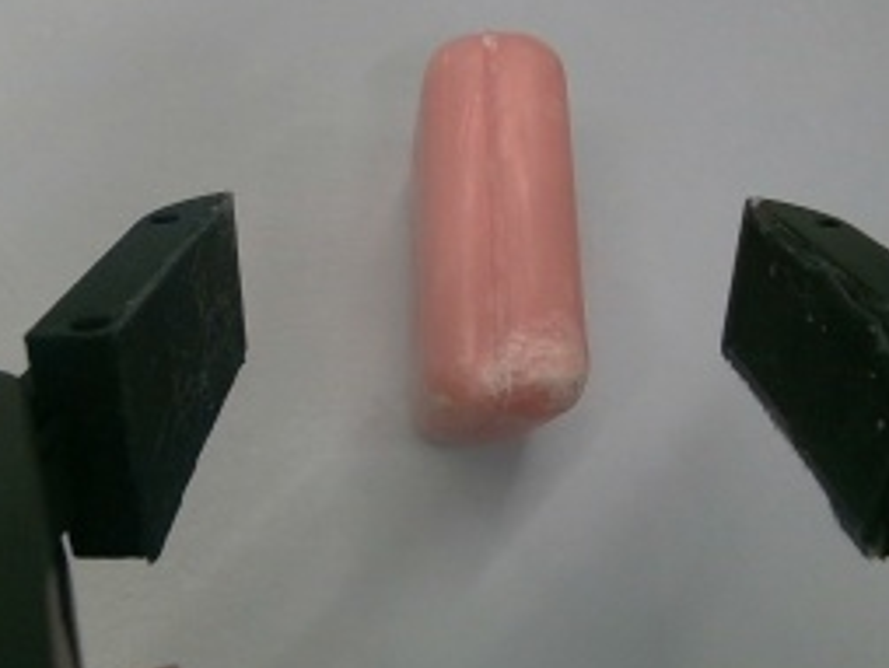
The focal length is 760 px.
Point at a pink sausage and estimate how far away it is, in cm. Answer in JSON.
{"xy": [502, 323], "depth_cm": 13.1}
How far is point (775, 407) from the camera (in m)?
0.097
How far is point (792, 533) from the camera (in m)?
0.173
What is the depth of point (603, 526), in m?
0.171
